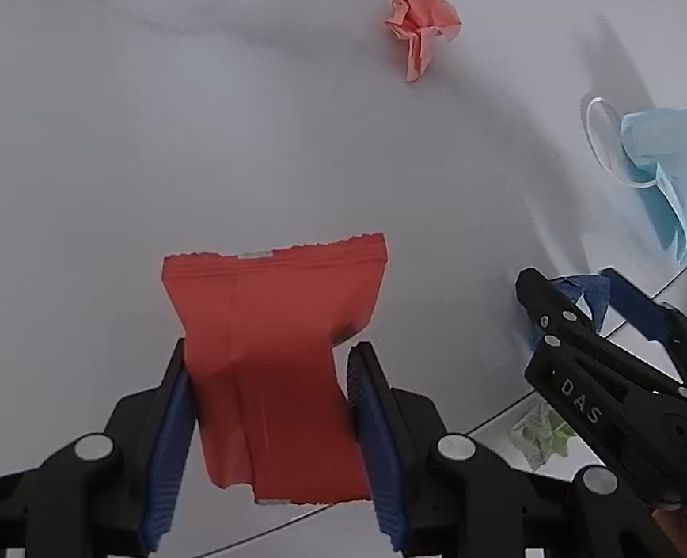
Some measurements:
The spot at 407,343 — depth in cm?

21.8 cm.

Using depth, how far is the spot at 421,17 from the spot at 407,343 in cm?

16.5 cm.

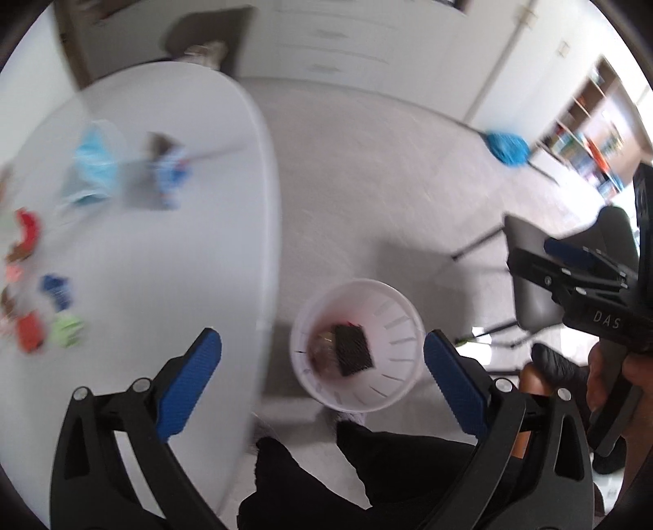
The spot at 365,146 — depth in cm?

137.5 cm.

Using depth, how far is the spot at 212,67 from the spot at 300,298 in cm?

93.7 cm.

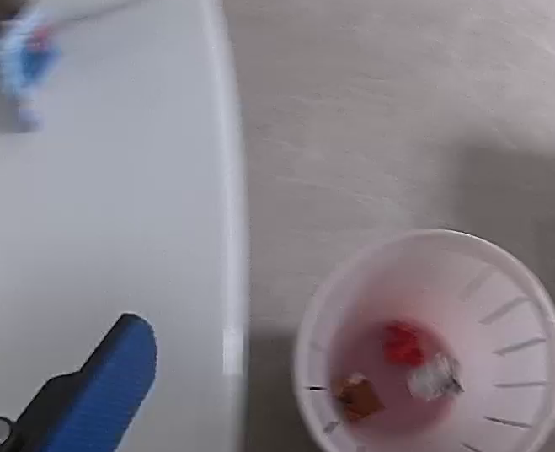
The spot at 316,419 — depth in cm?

43.4 cm.

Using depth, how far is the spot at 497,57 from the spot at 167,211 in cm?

118.1 cm.

